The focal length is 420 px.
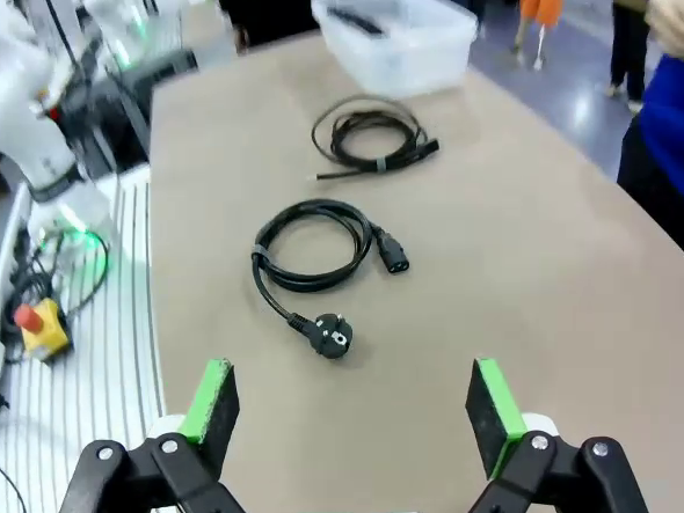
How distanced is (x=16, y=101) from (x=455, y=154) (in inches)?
28.24

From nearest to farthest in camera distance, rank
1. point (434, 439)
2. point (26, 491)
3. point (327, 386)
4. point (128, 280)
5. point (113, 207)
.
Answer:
1. point (434, 439)
2. point (327, 386)
3. point (26, 491)
4. point (128, 280)
5. point (113, 207)

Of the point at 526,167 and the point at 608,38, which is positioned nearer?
the point at 526,167

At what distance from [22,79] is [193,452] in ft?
2.456

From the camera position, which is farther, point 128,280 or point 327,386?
point 128,280

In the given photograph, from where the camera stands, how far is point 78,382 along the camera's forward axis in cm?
55.4

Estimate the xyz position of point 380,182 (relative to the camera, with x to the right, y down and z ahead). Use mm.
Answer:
(49, -93, 519)

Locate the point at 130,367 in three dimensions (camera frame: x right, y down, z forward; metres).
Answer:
(-0.323, 0.168, 0.565)

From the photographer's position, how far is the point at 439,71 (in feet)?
1.992

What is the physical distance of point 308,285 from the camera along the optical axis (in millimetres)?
418

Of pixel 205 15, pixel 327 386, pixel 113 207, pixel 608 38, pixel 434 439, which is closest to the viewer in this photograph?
pixel 434 439

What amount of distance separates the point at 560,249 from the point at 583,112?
2.260 m

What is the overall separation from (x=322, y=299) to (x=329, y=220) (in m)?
0.111

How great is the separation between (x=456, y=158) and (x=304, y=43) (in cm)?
54.6

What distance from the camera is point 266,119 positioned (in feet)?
2.165

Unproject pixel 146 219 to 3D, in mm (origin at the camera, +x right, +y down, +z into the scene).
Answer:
(-399, -78, 788)

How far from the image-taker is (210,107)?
2.398 feet

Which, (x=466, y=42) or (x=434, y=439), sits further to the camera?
(x=466, y=42)

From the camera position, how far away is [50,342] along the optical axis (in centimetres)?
56.3

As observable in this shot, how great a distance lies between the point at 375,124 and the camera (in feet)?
1.958

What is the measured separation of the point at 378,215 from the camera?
483 millimetres

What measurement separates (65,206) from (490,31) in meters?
3.456

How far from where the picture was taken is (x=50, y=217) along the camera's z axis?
69.6cm
